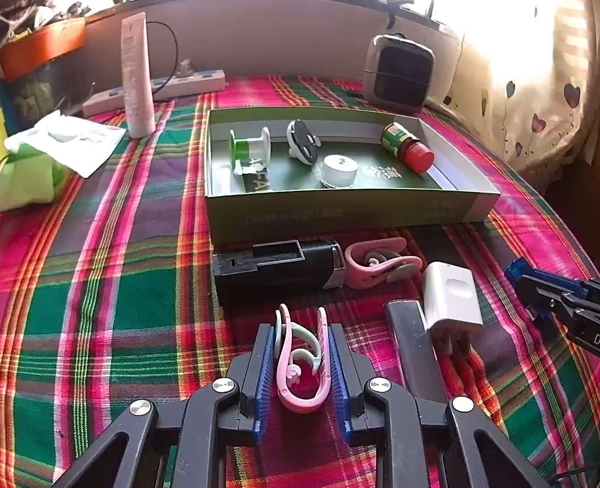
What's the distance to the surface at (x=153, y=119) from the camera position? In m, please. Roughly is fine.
0.26 meters
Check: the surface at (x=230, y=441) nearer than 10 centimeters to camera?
yes
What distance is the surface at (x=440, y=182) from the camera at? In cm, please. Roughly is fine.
25 centimeters
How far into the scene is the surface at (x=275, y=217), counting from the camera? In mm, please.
157 millimeters
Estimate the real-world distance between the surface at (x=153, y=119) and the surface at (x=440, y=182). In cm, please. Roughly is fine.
33 centimeters
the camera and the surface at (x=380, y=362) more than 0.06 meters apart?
yes
